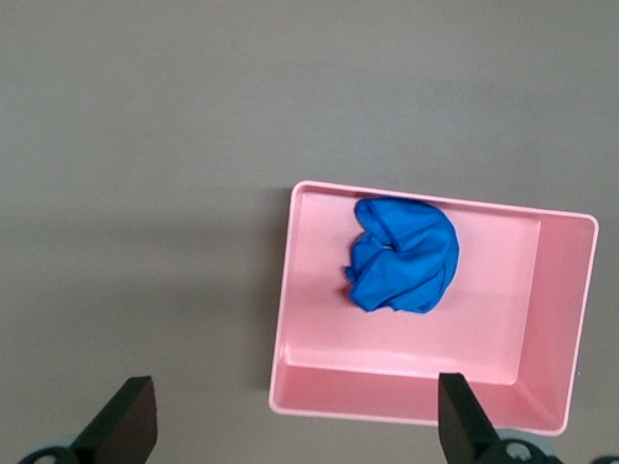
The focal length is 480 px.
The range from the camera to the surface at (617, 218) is 586 mm.
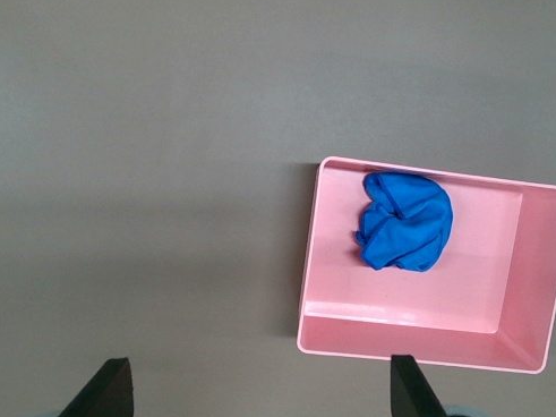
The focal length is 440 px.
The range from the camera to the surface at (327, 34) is 585 mm.
